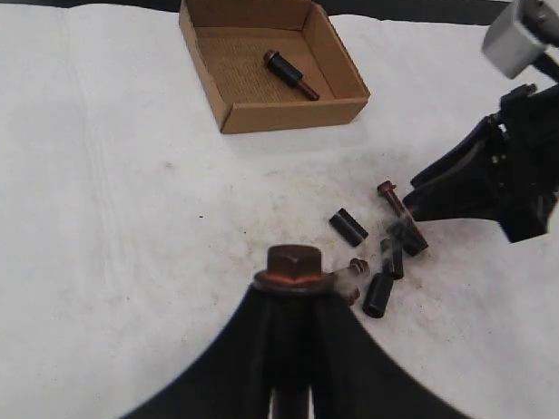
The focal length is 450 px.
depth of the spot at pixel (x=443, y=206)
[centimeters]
32.1 centimeters

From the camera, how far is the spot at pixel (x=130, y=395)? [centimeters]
28.4 centimeters

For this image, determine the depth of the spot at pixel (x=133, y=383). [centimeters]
28.8 centimeters

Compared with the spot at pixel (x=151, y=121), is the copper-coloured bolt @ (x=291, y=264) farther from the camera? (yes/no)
no

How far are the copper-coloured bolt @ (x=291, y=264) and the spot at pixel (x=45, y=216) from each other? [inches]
10.7 inches

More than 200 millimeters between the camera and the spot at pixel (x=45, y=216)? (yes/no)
yes

